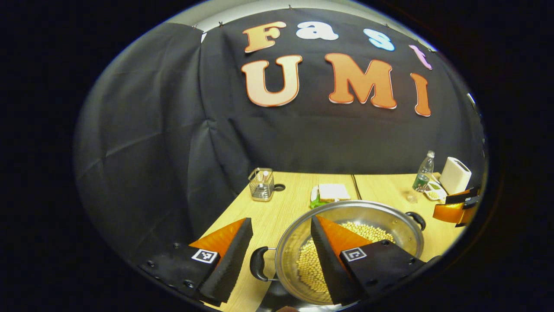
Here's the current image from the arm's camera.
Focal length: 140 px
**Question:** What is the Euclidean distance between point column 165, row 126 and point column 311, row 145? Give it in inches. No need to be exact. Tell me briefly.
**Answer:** approx 27 inches

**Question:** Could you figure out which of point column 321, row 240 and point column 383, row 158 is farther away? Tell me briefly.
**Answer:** My answer is point column 383, row 158.

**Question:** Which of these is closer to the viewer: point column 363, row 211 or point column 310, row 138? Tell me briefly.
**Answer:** The closer one is point column 363, row 211.

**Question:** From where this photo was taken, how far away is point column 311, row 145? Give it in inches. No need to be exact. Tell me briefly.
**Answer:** Its depth is about 27 inches.

